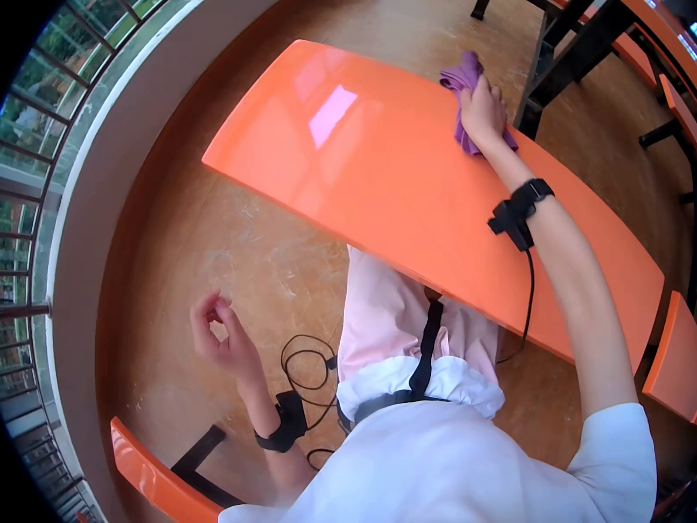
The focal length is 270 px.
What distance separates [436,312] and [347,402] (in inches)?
10.45

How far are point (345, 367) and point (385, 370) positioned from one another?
0.374ft

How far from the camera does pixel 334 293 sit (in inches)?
30.96

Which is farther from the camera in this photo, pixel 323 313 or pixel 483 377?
pixel 323 313

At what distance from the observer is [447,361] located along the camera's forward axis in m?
0.393

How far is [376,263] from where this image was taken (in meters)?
0.519

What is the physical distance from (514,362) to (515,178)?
2.399ft

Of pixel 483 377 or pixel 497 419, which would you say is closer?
pixel 483 377

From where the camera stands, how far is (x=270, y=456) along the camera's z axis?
0.278 m

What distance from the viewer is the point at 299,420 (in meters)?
0.327

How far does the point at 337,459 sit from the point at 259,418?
0.386ft

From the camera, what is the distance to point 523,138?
33.3 cm

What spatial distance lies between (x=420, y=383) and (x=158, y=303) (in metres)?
1.014

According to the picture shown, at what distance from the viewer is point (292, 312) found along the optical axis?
0.784m

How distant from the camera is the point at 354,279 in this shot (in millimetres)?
551

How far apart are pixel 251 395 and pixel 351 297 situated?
1.016 ft

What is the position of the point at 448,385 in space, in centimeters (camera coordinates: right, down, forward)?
(15.2, 19.4, 36.5)

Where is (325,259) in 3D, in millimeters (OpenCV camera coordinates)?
(-68, -7, 791)

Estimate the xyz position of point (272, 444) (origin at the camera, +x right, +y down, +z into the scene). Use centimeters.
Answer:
(-10.7, 23.4, 27.8)

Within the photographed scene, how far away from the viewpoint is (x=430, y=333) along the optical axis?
472 millimetres
